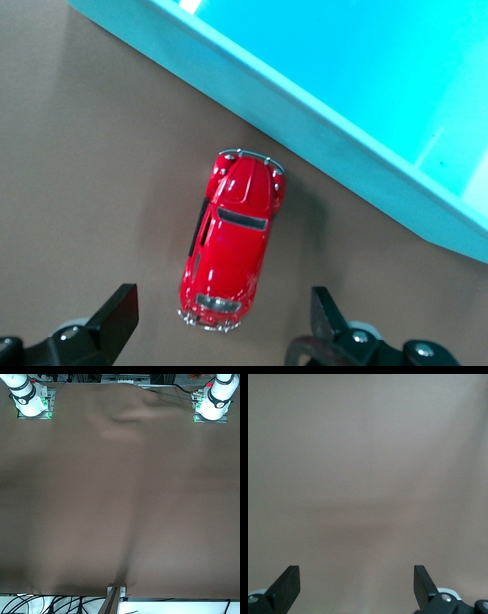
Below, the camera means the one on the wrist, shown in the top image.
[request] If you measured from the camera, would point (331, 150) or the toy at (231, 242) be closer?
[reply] point (331, 150)
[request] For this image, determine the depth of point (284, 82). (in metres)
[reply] roughly 0.085m
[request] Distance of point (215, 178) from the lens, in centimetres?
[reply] roughly 16.1cm
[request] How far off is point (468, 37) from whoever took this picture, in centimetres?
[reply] roughly 19.5cm
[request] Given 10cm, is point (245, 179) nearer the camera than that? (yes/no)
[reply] no
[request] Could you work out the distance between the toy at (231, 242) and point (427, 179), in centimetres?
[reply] roughly 9.0cm
